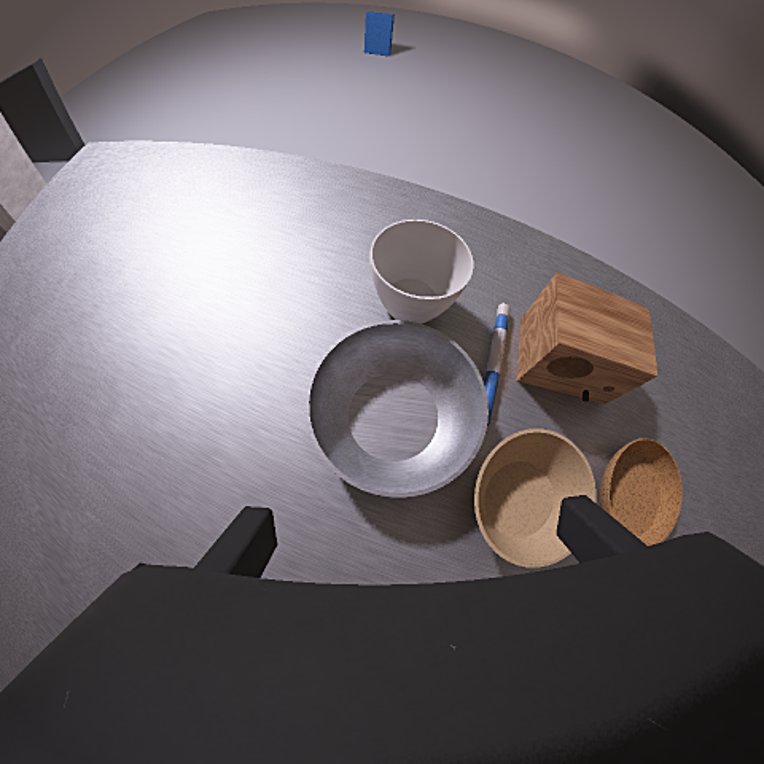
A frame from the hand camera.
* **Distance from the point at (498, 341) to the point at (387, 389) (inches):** 3.7
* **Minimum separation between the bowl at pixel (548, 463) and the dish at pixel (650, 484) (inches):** 1.0
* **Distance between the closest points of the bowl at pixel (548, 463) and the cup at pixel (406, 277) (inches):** 3.8
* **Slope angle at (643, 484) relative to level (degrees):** 0
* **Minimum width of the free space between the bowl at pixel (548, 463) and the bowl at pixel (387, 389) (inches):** 0.3
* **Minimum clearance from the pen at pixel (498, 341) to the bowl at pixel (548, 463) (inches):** 0.7
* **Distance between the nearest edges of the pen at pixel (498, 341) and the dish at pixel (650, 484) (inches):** 4.1
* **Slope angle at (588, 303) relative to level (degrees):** 0
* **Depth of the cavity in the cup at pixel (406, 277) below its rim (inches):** 2.2
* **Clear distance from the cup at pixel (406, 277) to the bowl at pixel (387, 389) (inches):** 0.3
